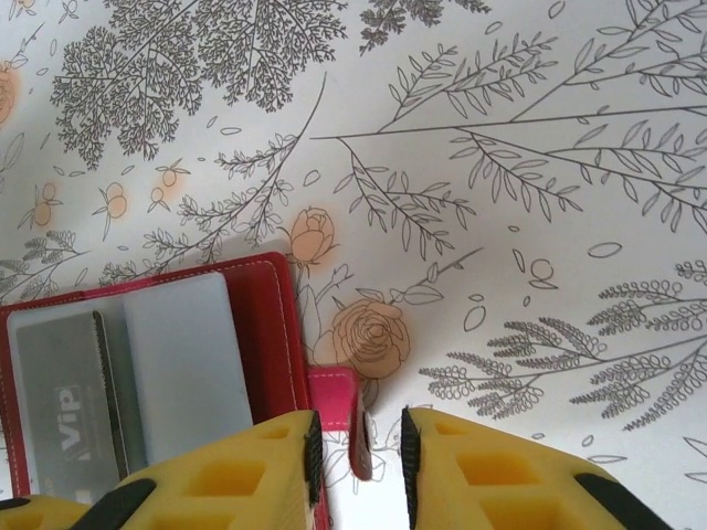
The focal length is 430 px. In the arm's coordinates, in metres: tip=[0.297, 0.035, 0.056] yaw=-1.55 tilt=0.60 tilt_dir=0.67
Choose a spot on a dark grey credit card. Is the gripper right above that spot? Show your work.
Dark grey credit card: at (77, 455)
Spot straight below the gripper: (415, 381)
Gap right in the picture ≈ -0.139 m
Gap up in the picture ≈ -0.037 m
Picture right, in the arm's axes = (cos(yaw), sin(yaw)) = (cos(-1.55), sin(-1.55)) = (0.021, -1.000)
Picture up, in the arm's axes = (-sin(yaw), cos(yaw)) = (1.000, 0.021)
Move = gap right × picture right + gap up × picture up = -0.139 × (0.021, -1.000) + (-0.037) × (1.000, 0.021) = (-0.040, 0.138) m
Goal = tip + move = (0.297, 0.035) + (-0.040, 0.138) = (0.257, 0.173) m
Length of the move = √((-0.040)² + 0.138²) = 0.144 m
Lined up (within 0.02 m)? 0.144 ≥ 0.02, so no
